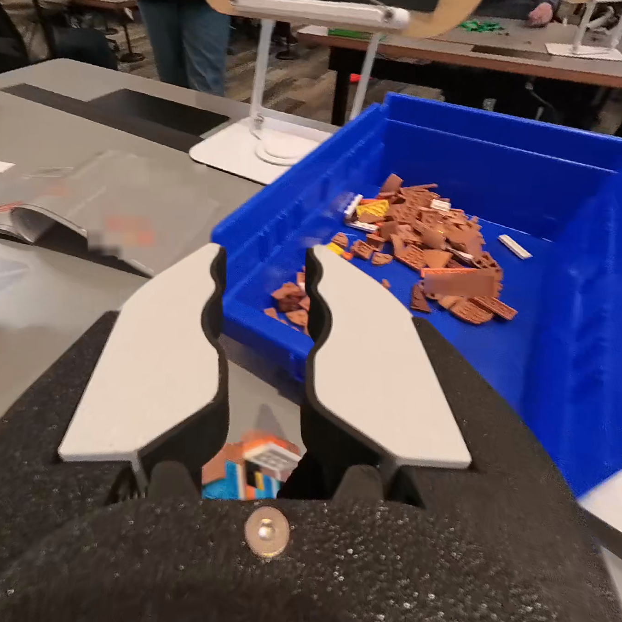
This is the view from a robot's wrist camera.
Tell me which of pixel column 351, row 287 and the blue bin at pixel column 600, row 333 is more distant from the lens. The blue bin at pixel column 600, row 333
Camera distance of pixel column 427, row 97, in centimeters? Approx. 296cm
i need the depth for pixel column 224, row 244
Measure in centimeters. Approx. 22cm
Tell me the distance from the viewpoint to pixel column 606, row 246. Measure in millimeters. Approx. 270mm
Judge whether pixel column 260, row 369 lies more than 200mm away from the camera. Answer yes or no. Yes
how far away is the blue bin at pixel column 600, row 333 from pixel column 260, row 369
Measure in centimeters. Approx. 20cm
